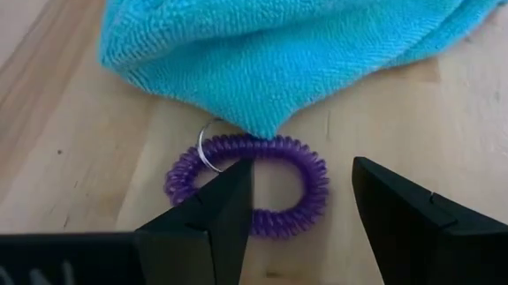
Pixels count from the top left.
Measure how far the pale blue cloth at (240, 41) sits above or below the gripper's centerline in the wrist view. I need it in m. Number only. Use signs: + is up.
0.047

how far is the pale blue cloth in front of gripper along the direction its pointing
I need it in m. Number only.
0.013

How far sideways must you move the gripper to be aligned with the pale blue cloth? I need it in m. Number only. Count right as positive.
-0.025

